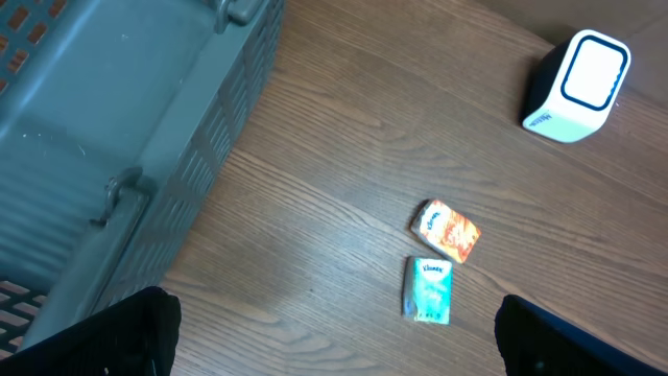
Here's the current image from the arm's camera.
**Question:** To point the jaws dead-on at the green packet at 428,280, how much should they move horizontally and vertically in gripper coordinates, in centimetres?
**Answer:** 11.1 to the right, then 20.4 down

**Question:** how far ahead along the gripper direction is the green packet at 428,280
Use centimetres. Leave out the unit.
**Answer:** 24.6

